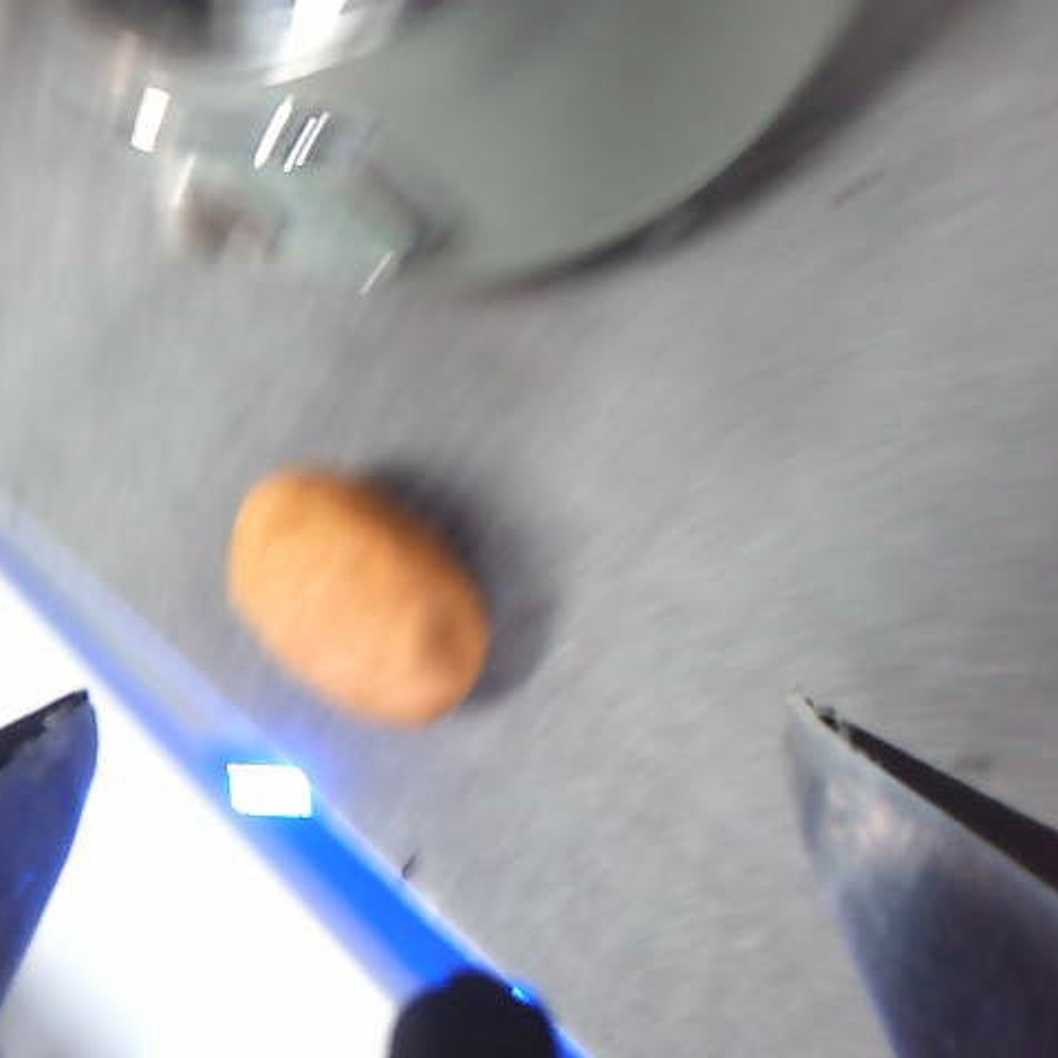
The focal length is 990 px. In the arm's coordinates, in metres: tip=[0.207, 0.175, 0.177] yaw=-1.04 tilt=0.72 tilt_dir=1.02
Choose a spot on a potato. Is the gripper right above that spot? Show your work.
Potato: pixel (351, 594)
Going straight down, the gripper lands at: (676, 754)
Error right in the image ≈ -0.084 m
Error up in the image ≈ 0.043 m
Image right, in the arm's axes = (cos(yaw), sin(yaw)) = (cos(-1.04), sin(-1.04)) = (0.506, -0.862)
Image up, in the arm's axes = (-sin(yaw), cos(yaw)) = (0.862, 0.506)
Move = error right · image right + error up · image up = -0.084 · (0.506, -0.862) + 0.043 · (0.862, 0.506) = (-0.005, 0.094) m
New position = tip + move = (0.207, 0.175) + (-0.005, 0.094) = (0.202, 0.269) m
Length of the move = √((-0.005)² + 0.094²) = 0.094 m
Lined up (within 0.02 m)? 0.094 ≥ 0.02, so no
